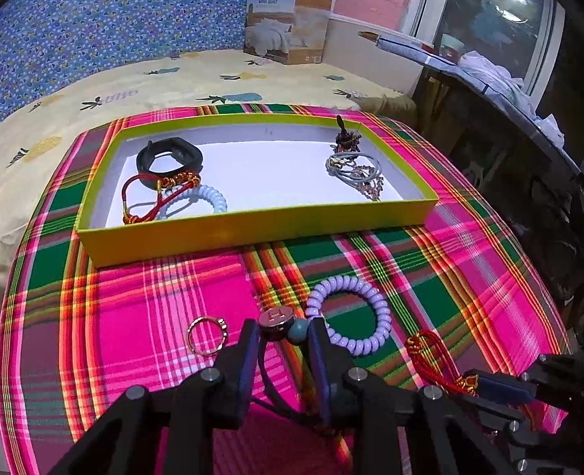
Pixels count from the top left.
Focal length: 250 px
What's the z-distance of point (352, 440) from the camera in inches? ~3.6 inches.
Work out how far point (468, 392) is from the camera's viewpoint. I need it in inches. ~4.4 inches.
Can you tell how far point (216, 152) is from the camera in inches? ~9.2 inches.
